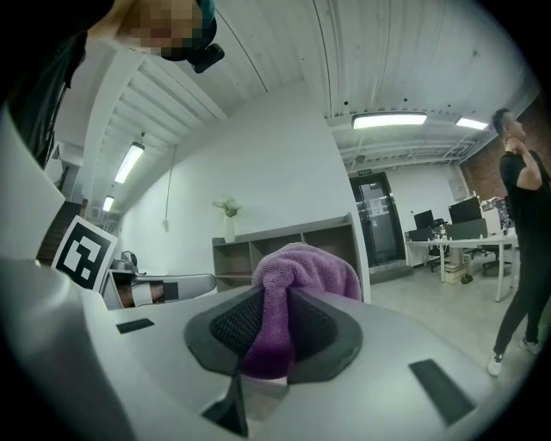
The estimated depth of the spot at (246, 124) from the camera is 42.8 in.
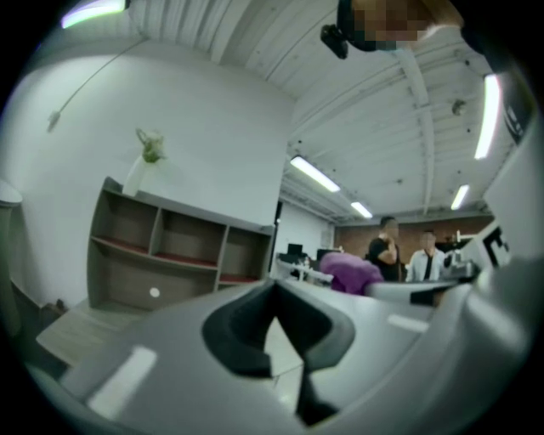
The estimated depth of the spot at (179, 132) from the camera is 22.6 in.
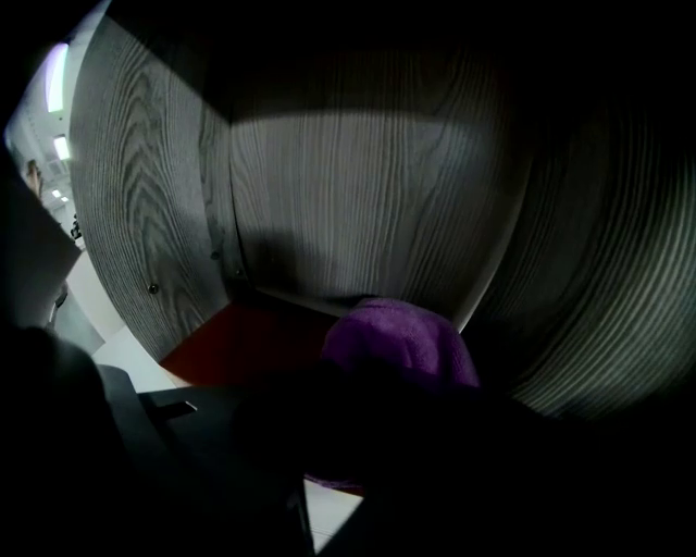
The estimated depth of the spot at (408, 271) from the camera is 4.9 in.
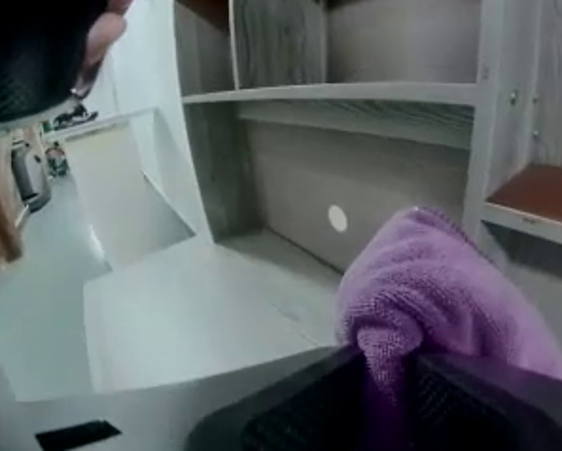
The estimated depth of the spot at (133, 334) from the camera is 20.8 in.
